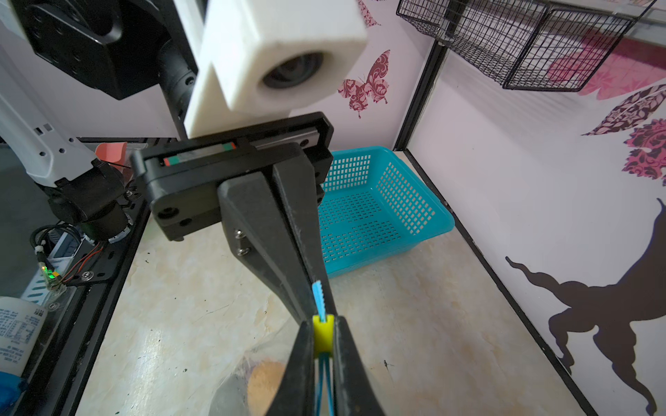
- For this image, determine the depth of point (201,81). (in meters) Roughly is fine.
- 0.08 m
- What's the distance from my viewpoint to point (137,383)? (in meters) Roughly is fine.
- 0.31 m
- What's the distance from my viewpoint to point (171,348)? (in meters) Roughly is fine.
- 0.34 m
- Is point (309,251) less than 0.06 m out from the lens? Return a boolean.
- false
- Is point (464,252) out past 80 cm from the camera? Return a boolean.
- false
